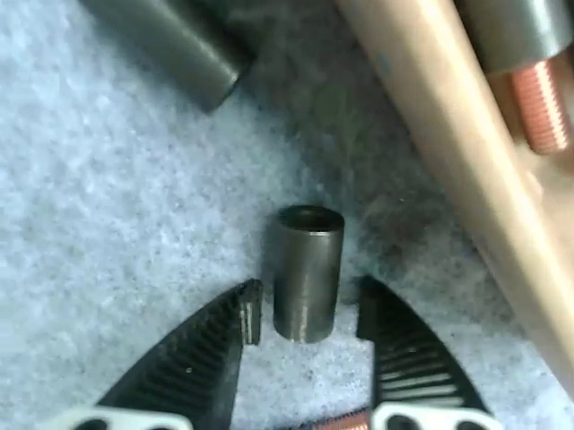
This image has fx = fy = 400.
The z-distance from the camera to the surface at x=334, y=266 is 4 in.
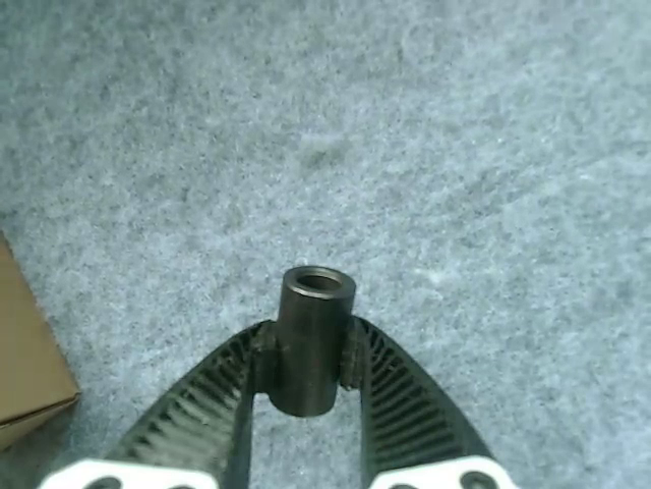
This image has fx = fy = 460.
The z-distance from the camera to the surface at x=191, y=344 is 6 in.
